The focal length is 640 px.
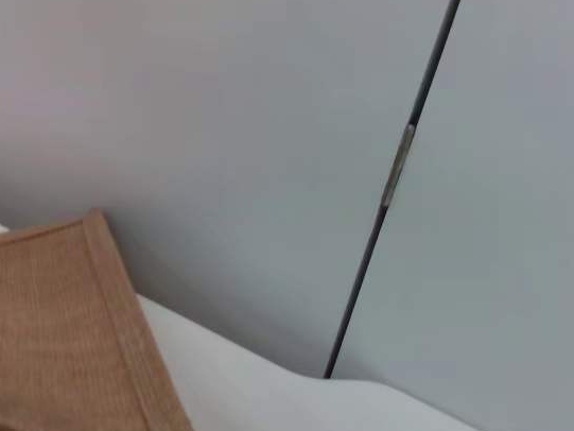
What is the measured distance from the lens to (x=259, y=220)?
0.35 meters

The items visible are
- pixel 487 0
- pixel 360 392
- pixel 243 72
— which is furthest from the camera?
pixel 360 392

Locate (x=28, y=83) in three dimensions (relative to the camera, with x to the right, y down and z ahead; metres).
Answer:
(-0.146, -0.075, 0.366)

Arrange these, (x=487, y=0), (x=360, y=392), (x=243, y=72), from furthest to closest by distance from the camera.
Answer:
1. (x=360, y=392)
2. (x=243, y=72)
3. (x=487, y=0)

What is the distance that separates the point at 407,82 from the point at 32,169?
0.808ft

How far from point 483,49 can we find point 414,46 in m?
0.03

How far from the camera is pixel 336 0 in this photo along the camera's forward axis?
269 mm

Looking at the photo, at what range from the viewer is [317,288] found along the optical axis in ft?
1.17

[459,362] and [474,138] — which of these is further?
[459,362]

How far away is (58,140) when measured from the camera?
380 millimetres

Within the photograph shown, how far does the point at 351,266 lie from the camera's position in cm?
34.0

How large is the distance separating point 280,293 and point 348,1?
171 mm

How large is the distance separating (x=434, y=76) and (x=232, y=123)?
0.340ft

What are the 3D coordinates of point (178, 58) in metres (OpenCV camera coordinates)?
(-0.053, -0.077, 0.315)

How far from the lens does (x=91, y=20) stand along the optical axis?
0.33 metres

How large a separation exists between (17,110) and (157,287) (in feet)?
0.44

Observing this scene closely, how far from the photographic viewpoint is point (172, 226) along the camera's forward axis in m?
0.38

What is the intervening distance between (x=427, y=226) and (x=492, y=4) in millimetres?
107

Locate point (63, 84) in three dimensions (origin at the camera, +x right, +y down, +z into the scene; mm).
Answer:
(-123, -72, 355)

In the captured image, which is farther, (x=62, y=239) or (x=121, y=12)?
(x=62, y=239)

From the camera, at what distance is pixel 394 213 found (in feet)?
1.02

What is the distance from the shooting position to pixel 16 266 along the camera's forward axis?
15.15 inches

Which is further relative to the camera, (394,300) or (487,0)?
(394,300)
